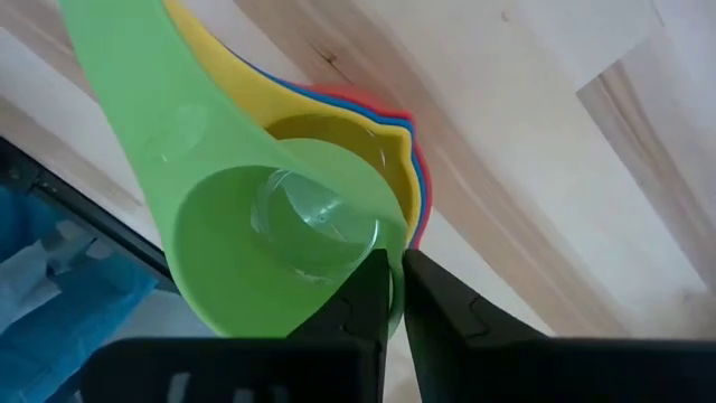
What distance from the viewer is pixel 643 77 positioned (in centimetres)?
16.9

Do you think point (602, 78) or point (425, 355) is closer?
point (425, 355)

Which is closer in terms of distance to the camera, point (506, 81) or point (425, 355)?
point (425, 355)

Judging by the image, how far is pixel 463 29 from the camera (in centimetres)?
16.3

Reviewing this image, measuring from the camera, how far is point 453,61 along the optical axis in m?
0.17

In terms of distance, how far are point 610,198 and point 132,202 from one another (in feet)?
0.88

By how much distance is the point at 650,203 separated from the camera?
19.8cm

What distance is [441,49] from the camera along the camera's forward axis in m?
0.17

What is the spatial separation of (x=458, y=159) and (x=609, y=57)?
8.1 centimetres

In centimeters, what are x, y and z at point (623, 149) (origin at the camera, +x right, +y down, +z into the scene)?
(13.3, -2.8, 18.5)

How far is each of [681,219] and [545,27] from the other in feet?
0.45

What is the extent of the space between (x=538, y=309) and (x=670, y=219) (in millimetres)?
89

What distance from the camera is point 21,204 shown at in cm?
20.7

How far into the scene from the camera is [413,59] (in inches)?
6.66

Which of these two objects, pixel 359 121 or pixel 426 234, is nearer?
pixel 359 121

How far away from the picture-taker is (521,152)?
0.19m

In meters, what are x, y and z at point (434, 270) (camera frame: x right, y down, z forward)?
(0.017, 0.016, 0.090)
